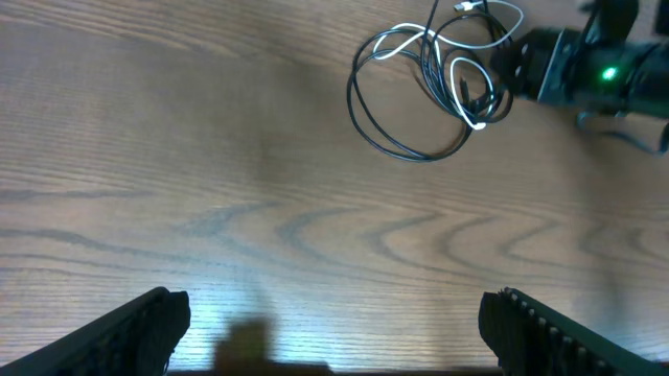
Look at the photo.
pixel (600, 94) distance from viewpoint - 29.3 cm
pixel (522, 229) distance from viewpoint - 48.7 cm
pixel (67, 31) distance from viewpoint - 38.9 cm
